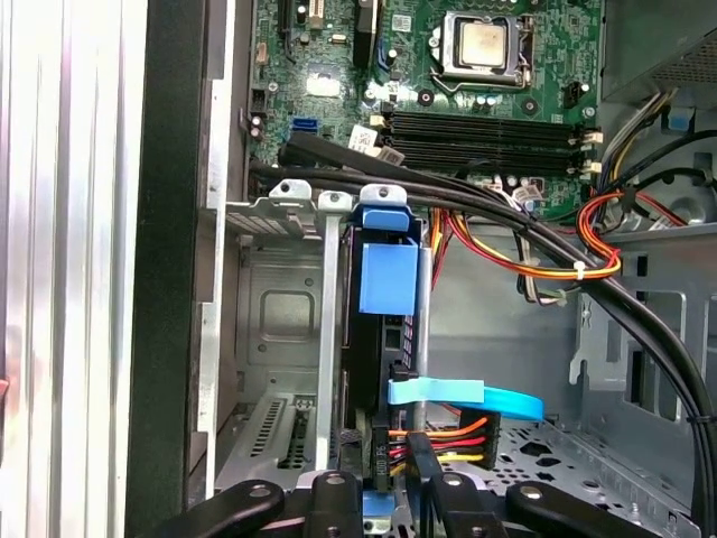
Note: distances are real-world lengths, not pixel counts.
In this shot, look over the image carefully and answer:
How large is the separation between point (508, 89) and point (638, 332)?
18.7 cm

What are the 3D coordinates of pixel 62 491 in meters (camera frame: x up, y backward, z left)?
(-0.152, -0.308, 0.209)

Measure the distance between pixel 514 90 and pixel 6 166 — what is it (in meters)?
0.359

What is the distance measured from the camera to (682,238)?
23.5cm

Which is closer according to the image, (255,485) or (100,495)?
(255,485)

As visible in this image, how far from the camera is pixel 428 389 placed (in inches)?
6.19

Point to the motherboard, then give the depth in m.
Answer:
[448,90], 0.307 m

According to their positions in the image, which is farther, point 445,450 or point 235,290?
point 235,290

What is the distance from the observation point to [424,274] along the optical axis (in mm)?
176

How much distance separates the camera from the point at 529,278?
10.44 inches

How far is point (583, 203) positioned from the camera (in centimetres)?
31.5

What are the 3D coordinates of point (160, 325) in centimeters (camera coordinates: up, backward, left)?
(-1.6, -14.3, 6.4)

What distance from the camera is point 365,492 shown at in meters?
0.162

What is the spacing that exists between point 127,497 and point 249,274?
7.32 inches

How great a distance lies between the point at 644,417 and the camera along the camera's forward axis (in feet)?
0.848

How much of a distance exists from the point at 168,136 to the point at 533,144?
0.252 meters

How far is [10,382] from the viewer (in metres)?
0.306

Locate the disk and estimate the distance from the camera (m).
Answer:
[384,341], 0.169 m

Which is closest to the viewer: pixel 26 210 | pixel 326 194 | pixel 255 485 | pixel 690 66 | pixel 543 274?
pixel 255 485
